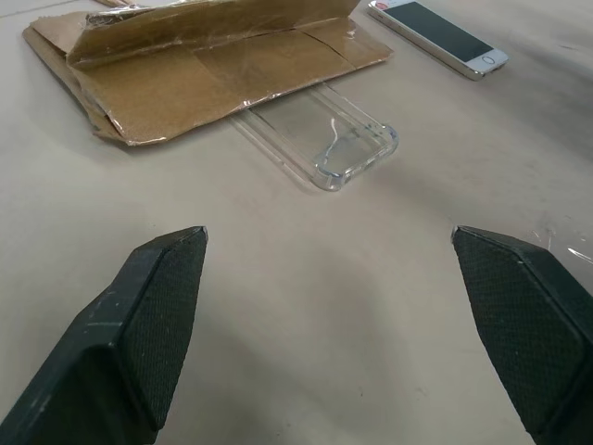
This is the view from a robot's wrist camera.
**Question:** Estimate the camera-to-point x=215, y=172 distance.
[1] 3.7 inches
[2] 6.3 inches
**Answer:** [2]

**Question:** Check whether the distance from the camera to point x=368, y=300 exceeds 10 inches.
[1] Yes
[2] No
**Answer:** [2]

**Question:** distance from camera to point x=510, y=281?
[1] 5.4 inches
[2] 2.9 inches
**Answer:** [2]

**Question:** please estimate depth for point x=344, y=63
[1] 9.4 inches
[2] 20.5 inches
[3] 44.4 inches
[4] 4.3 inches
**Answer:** [1]

